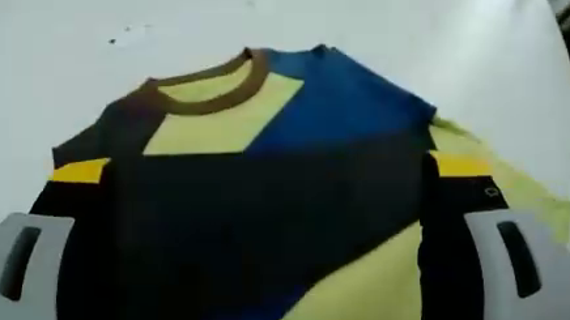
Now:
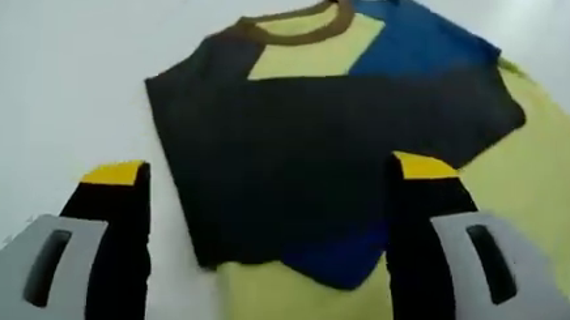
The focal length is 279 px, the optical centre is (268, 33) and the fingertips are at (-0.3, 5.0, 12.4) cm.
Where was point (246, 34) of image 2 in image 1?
[149, 100]
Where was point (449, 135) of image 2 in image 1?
[354, 219]
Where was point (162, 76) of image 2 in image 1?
[67, 145]
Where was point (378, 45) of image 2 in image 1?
[290, 110]
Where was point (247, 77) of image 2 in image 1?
[143, 153]
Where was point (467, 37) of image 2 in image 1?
[398, 94]
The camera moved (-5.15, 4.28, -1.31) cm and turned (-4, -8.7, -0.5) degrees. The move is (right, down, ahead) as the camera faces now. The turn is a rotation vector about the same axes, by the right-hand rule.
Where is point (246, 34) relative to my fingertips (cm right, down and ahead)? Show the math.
Match in image 1: (149, 100)
Lens distortion: too large to triangulate
Depth by eye ~ 26.5 cm
Right of the camera = (x - centre x) * depth / focal length = (246 - 268) * 26.5 / 279 = -2.1 cm
Down from the camera = (y - centre y) * depth / focal length = (34 - 33) * 26.5 / 279 = 0.1 cm
Offset = (right, down, depth) - fingertips = (-2.1, 0.1, 26.5) - (-0.3, 5.0, 12.4) = (-1.8, -4.9, 14.1) cm
Between the fingers? no
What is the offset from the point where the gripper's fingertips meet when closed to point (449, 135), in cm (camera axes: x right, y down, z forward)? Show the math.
Match in image 1: (354, 219)
Lens distortion: too large to triangulate
Depth by eye ~ 16.4 cm
Right of the camera ~ 13.3 cm
Down from the camera ~ 7.5 cm
Offset = (right, down, depth) - fingertips = (13.3, 7.5, 16.4) - (-0.3, 5.0, 12.4) = (13.6, 2.5, 4.0) cm
Between the fingers? no
